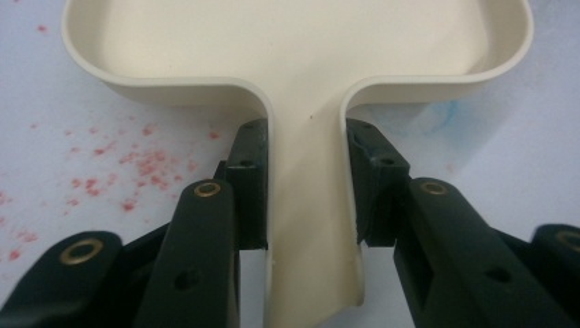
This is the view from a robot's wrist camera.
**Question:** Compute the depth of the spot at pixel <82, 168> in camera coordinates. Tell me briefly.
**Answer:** Roughly 5.5 in from the viewpoint.

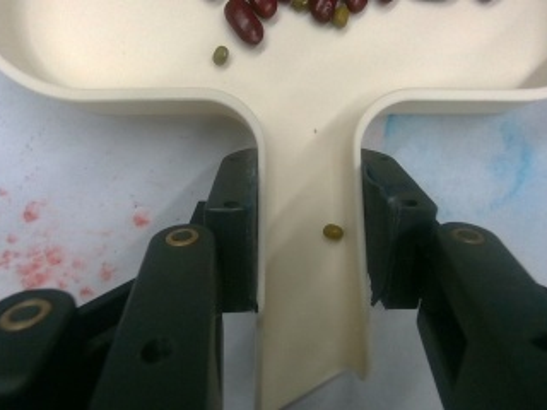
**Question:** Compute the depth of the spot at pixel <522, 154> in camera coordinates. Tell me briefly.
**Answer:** Roughly 4.4 in from the viewpoint.

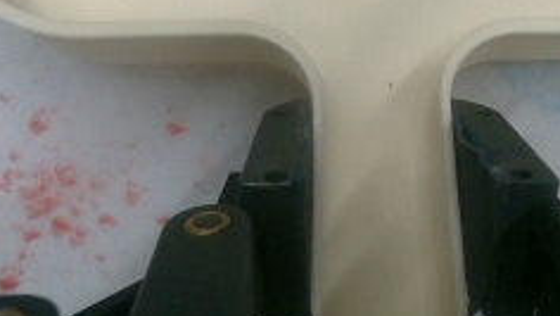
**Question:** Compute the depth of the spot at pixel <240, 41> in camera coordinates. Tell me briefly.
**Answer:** Roughly 3.8 in from the viewpoint.

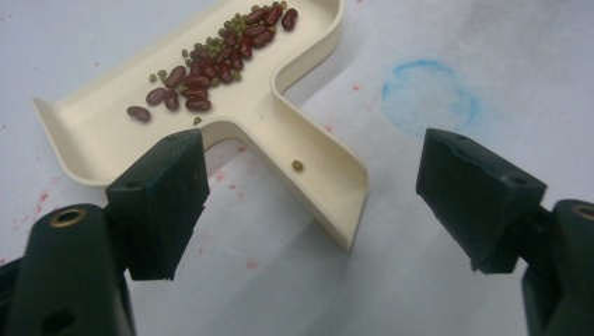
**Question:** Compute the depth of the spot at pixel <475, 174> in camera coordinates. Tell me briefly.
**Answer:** Roughly 3.0 in from the viewpoint.

